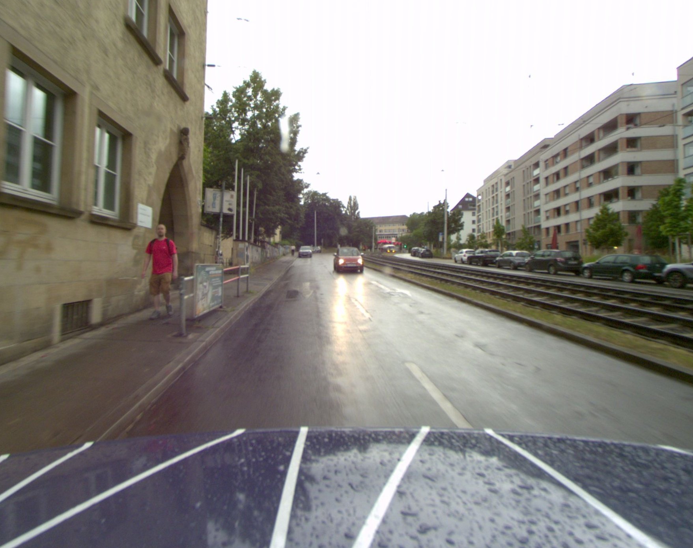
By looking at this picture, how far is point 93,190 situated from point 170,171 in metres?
2.97

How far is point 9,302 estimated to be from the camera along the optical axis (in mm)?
3785

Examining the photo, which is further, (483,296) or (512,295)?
(512,295)

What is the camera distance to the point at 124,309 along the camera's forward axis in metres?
6.42

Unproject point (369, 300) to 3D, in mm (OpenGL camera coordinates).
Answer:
(586, -760, -10896)

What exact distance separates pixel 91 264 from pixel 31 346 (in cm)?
158

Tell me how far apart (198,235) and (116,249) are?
15.8ft

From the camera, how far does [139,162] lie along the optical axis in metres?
6.76

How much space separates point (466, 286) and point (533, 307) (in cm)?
440

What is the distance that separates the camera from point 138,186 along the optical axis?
6.69 meters

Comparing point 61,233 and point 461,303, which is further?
point 461,303

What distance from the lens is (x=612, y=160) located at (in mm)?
47451

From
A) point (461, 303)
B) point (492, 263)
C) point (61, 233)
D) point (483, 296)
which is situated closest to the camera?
point (61, 233)

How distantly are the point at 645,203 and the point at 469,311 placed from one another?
159ft

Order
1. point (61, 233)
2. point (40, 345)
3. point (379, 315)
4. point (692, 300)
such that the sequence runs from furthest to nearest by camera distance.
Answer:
1. point (692, 300)
2. point (379, 315)
3. point (61, 233)
4. point (40, 345)

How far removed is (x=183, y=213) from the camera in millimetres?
9809

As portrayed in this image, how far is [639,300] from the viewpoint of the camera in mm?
12780

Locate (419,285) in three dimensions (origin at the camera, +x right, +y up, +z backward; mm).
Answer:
(2641, -410, -14157)

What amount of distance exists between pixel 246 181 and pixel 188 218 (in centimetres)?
1538

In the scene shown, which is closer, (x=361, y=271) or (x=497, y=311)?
(x=497, y=311)

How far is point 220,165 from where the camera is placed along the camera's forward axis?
917 inches

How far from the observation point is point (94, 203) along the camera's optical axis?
527 cm

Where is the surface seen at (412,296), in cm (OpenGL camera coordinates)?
(199, -68, -1182)
